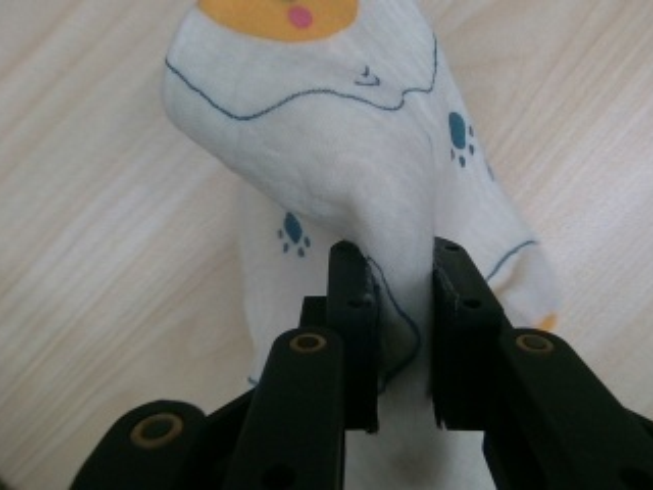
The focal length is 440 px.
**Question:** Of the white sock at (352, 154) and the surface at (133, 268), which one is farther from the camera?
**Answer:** The surface at (133, 268)

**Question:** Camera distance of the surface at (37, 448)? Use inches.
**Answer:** Around 7.1 in

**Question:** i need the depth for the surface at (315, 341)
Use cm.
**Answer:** Around 7.4 cm

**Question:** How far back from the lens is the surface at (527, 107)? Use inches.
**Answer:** Around 6.2 in

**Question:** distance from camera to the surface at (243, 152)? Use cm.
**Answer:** Around 10.1 cm

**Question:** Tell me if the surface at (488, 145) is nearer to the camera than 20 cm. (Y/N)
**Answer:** Y

